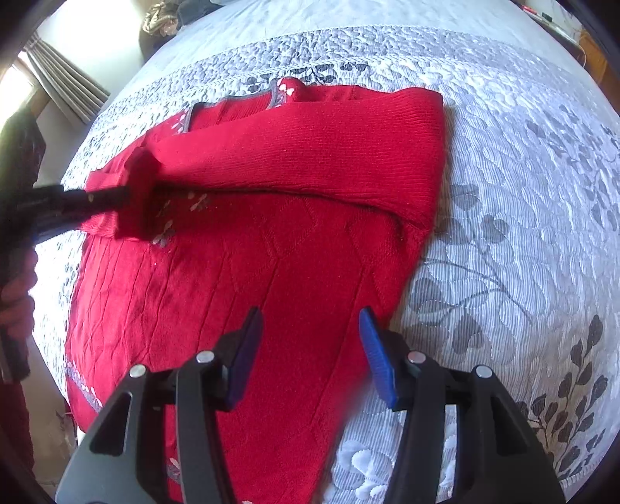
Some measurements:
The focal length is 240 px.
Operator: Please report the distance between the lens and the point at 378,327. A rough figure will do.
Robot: It's roughly 100 mm from the lens.
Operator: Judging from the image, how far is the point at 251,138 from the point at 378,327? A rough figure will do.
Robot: 212 mm or so.
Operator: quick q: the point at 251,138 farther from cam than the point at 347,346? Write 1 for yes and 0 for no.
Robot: 1
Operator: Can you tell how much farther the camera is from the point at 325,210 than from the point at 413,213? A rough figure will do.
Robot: By about 31 mm.
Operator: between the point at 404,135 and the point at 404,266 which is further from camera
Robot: Looks like the point at 404,135.
